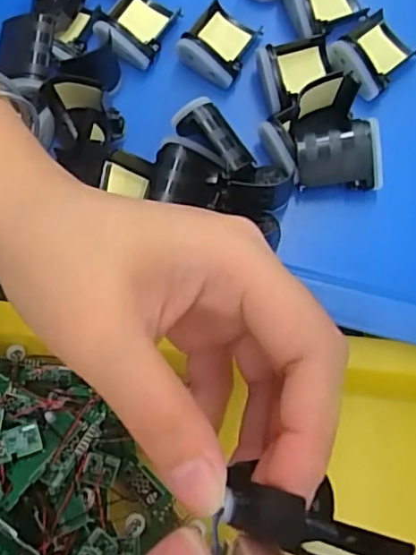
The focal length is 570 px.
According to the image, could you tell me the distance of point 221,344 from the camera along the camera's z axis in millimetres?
190

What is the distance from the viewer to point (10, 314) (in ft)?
0.84

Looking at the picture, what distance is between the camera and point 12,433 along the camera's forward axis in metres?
0.25

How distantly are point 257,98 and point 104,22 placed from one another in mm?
94

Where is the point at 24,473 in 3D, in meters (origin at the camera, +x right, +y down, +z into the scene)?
(-0.077, 0.081, 0.250)

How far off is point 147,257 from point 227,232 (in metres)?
0.02

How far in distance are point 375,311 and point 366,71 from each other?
0.429 ft

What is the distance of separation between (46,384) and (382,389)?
0.15 m

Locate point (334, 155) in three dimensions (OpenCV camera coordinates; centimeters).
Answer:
(6.7, -6.6, 29.9)

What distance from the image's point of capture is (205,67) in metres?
0.30

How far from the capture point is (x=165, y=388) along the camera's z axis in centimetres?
15.0

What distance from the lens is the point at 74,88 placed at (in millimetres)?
271

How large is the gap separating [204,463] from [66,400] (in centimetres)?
13.7

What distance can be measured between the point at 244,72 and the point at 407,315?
0.521 ft

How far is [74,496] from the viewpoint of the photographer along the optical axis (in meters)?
0.25

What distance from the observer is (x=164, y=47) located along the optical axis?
307mm

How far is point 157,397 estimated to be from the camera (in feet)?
0.49

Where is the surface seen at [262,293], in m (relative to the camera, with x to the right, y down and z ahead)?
(0.014, 0.004, 0.148)
